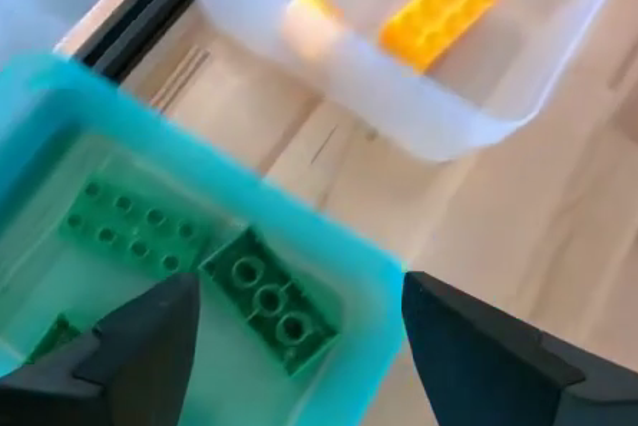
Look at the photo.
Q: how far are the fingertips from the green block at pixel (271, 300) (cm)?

Approximately 10 centimeters.

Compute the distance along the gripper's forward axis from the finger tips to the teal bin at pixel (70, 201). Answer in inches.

5 inches forward.

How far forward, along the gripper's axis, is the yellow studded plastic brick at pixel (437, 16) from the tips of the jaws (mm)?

Estimated 172 millimeters.

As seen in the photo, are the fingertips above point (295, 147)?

No.

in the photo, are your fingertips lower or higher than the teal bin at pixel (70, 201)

In the photo, the fingertips appear lower than the teal bin at pixel (70, 201).

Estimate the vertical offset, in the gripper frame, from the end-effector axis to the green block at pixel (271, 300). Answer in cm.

Move 5 centimeters down.

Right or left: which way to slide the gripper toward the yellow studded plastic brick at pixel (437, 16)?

right

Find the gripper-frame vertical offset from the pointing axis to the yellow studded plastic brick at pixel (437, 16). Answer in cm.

Shift 7 centimeters up.

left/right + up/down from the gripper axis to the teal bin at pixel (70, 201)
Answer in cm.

Shift 11 centimeters left and 2 centimeters down.

